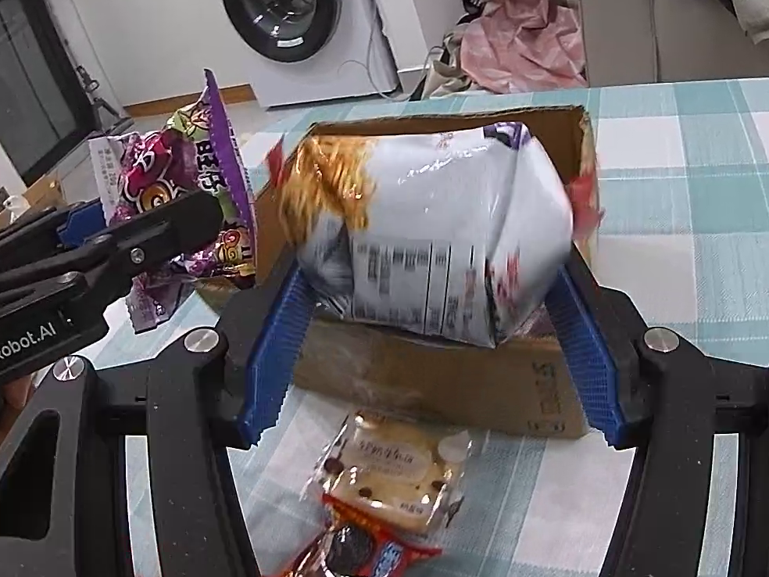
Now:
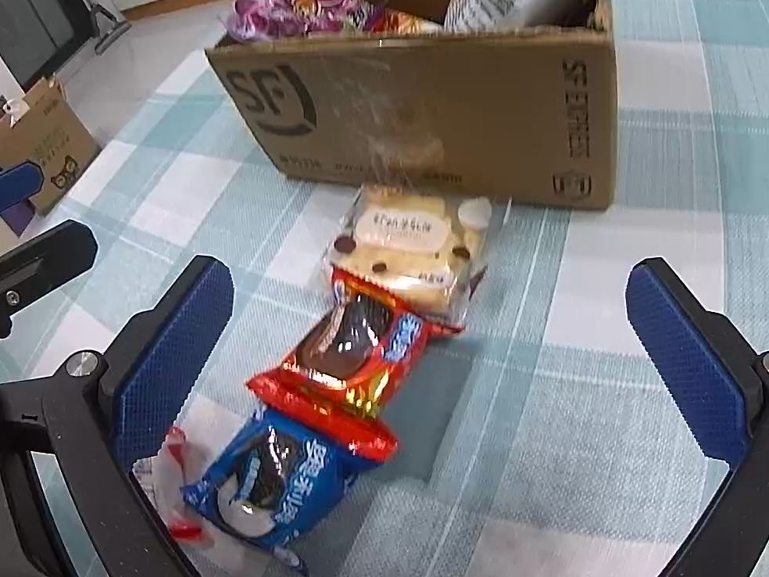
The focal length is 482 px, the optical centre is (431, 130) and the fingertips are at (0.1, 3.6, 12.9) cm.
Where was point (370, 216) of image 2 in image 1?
[356, 443]
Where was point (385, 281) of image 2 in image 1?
[370, 505]
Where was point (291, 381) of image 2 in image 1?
out of view
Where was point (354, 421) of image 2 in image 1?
out of view
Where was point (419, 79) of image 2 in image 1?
[397, 355]
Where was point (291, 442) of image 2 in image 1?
out of view
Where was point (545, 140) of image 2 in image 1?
[518, 403]
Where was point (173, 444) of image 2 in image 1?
out of view
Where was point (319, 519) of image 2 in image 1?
out of view
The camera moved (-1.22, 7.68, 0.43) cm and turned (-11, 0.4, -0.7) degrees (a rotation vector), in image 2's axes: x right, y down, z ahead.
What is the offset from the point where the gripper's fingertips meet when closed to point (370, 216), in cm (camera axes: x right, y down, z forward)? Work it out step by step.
Match in image 1: (356, 443)
Lens distortion: too large to triangulate
Depth by eye ≈ 23.6 cm
Right of the camera = (x - centre x) * depth / focal length = (370 - 431) * 23.6 / 482 = -3.0 cm
Down from the camera = (y - centre y) * depth / focal length = (216 - 130) * 23.6 / 482 = 4.2 cm
From the fingertips = (right, down, depth) - fingertips = (-3.0, 4.2, 23.6) - (0.1, 3.6, 12.9) = (-3.1, 0.6, 10.7) cm
Between the fingers? no
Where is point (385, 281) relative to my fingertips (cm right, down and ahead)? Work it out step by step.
Match in image 1: (370, 505)
Lens distortion: too large to triangulate
Depth by eye ≈ 20.6 cm
Right of the camera ≈ -2.0 cm
Down from the camera ≈ 6.7 cm
From the fingertips = (right, down, depth) - fingertips = (-2.0, 6.7, 20.6) - (0.1, 3.6, 12.9) = (-2.1, 3.1, 7.7) cm
Between the fingers? no
